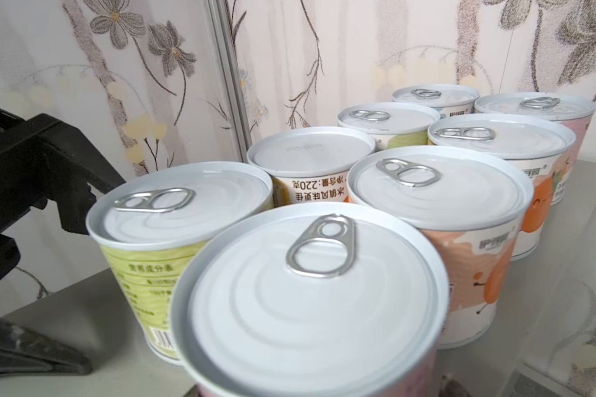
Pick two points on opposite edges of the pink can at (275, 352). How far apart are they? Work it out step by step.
True size ≈ 5.7 cm
Endpoints: (179, 352), (435, 352)
Size in the image = 435 - 179 = 256 px
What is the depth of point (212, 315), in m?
0.077
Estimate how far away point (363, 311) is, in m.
0.074
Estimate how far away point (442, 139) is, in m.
0.176
